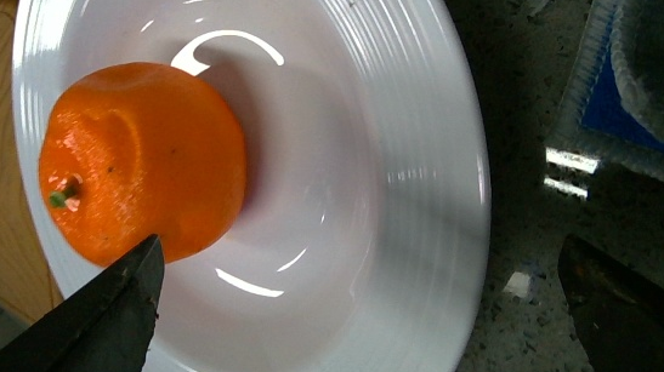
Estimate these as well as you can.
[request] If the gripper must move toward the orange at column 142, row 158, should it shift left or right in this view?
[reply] Left
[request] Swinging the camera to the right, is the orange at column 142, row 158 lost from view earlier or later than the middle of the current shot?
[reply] Earlier
